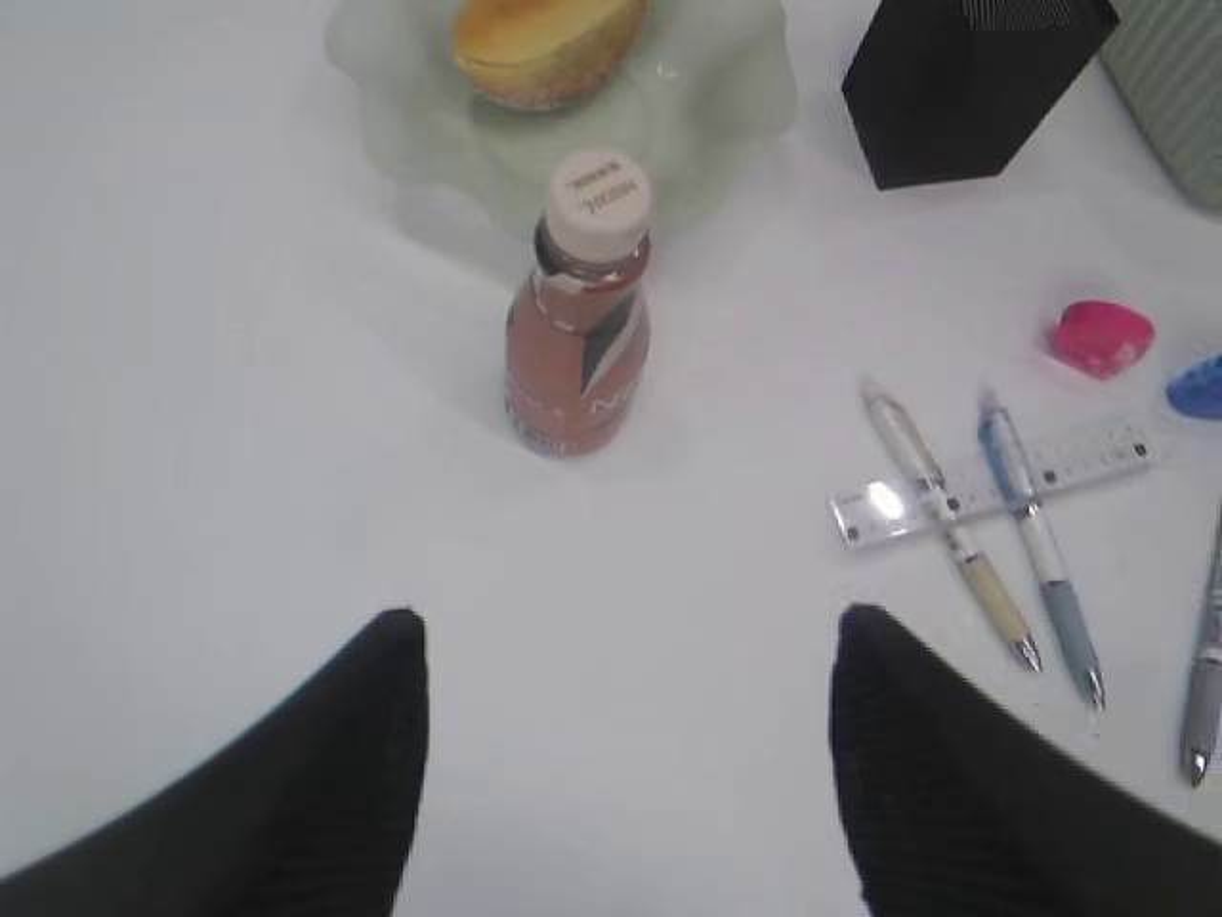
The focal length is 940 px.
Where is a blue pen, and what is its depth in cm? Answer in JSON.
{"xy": [1007, 457], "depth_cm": 43.4}
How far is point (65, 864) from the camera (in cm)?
6.8
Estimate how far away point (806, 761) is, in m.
0.380
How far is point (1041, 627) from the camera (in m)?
0.413
